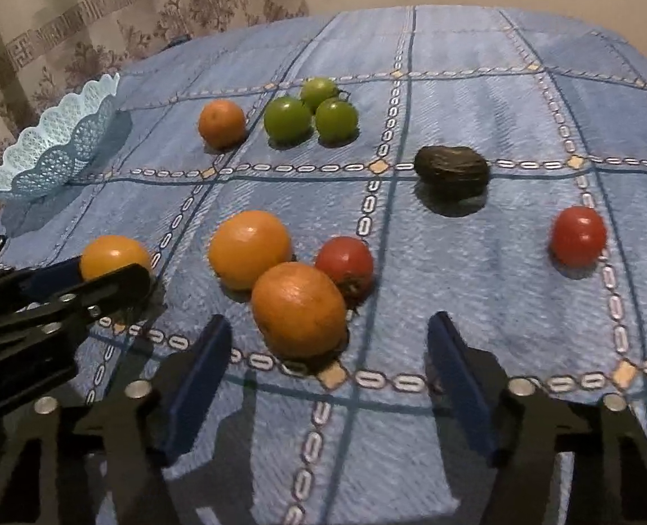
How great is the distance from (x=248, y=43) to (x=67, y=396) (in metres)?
0.467

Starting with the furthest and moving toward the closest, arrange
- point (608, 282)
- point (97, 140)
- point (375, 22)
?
point (375, 22) > point (97, 140) > point (608, 282)

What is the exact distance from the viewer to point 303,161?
22.4 cm

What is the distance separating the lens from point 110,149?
12.13 inches

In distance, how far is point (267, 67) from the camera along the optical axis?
13.27 inches

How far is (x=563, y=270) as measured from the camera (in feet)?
0.439

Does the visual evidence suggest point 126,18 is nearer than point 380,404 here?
No

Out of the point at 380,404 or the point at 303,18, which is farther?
the point at 303,18

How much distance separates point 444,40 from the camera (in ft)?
0.980

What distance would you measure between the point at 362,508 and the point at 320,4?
127.9 centimetres

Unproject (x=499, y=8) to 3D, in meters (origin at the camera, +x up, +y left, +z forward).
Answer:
(0.366, -0.260, 0.357)

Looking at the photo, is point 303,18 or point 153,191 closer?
point 153,191

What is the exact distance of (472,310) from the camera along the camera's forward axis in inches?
5.46

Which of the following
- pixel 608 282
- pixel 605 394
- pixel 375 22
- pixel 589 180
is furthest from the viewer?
pixel 375 22

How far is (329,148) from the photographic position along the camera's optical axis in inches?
8.90

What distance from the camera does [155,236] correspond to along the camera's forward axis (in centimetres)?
21.3

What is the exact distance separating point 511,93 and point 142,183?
30.5 centimetres

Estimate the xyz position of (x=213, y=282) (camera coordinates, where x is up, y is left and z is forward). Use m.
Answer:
(-0.012, 0.059, 0.180)

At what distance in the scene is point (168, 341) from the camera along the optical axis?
0.535 ft

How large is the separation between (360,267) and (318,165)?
9.9 centimetres

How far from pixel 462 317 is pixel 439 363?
0.134ft

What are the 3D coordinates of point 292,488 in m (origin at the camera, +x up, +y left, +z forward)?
(-0.087, 0.012, 0.113)

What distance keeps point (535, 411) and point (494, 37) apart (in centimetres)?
37.6
